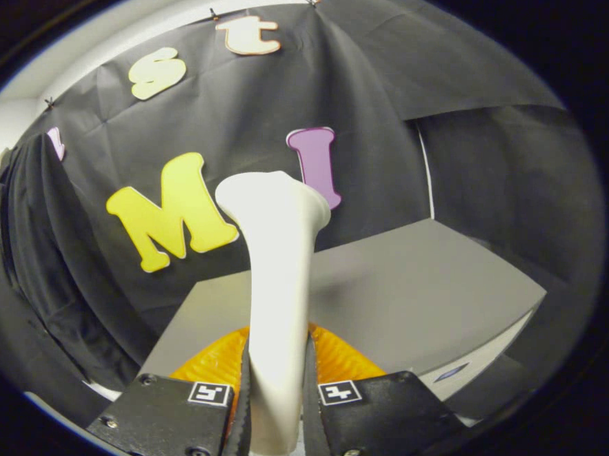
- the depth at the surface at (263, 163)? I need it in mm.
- 598 mm
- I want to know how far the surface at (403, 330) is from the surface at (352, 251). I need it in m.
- 0.240 m
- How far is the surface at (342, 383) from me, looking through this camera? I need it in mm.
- 65 mm
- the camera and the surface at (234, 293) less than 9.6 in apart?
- nope
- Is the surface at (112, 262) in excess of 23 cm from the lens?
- yep
